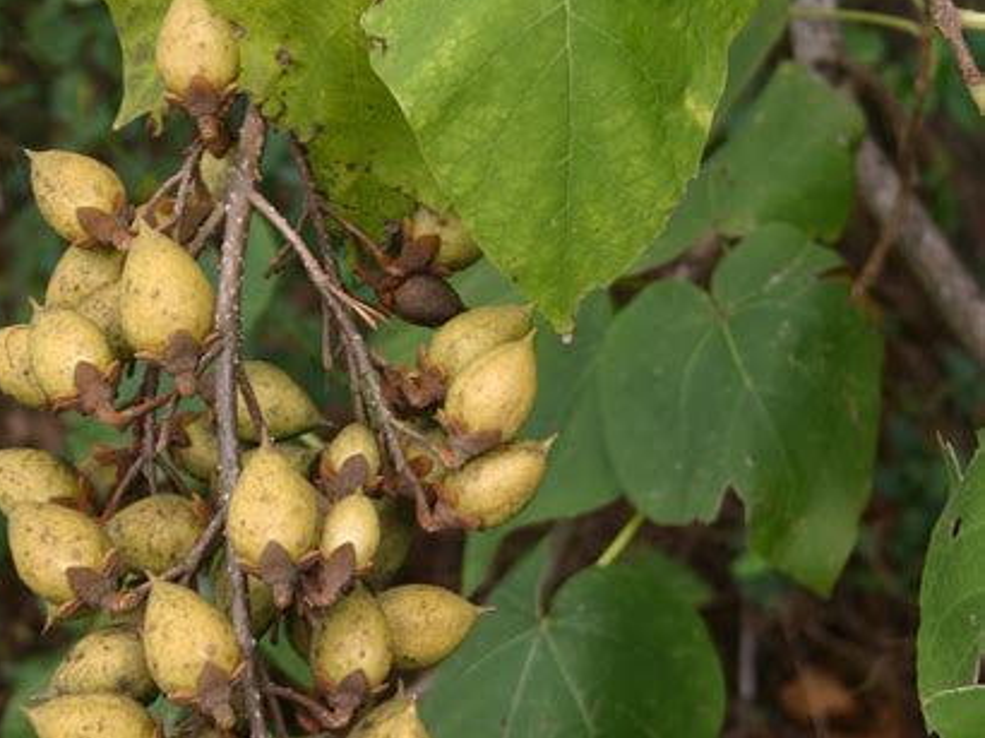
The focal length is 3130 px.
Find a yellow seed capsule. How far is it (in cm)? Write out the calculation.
Pixel: (162, 294)
Opposite edges: (145, 224), (164, 352)
Apparent size = sqrt((164 - 145)^2 + (352 - 224)^2) = 129 px
True size: about 3.5 cm
Depth = focal length * true size / apparent size = 3130 * 3.5 / 129 = 84.9 cm
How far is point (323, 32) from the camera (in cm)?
95.1
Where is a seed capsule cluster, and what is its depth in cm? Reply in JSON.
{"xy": [253, 616], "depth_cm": 86.8}
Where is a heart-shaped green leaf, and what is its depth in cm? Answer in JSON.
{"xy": [563, 20], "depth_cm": 90.1}
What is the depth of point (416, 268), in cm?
94.0
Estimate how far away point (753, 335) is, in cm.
129.8
